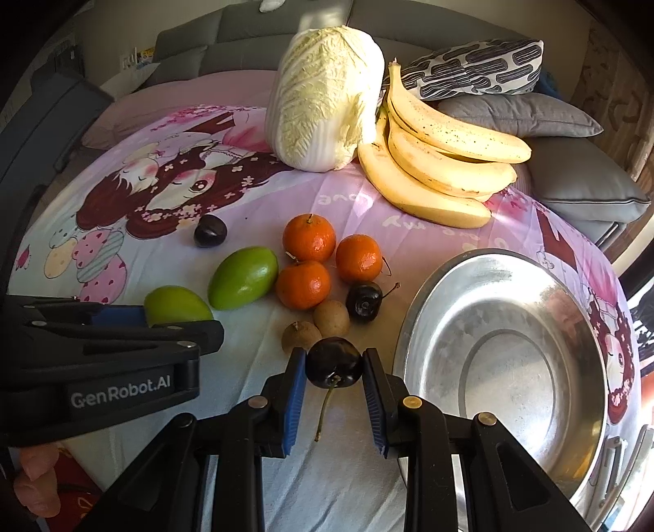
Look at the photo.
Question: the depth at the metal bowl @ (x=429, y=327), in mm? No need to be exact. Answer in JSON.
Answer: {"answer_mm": 159}

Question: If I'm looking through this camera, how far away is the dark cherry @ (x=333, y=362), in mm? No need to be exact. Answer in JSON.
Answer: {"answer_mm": 108}

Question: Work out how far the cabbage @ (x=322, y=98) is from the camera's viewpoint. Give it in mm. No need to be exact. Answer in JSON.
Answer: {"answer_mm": 169}

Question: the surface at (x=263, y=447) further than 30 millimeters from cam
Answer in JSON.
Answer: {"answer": true}

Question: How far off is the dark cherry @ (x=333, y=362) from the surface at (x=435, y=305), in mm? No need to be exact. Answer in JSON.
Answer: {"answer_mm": 87}

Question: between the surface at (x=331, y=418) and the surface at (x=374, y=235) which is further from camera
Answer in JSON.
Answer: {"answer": "surface at (x=374, y=235)"}

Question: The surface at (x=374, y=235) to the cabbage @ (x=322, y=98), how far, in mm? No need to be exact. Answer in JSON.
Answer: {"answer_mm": 133}

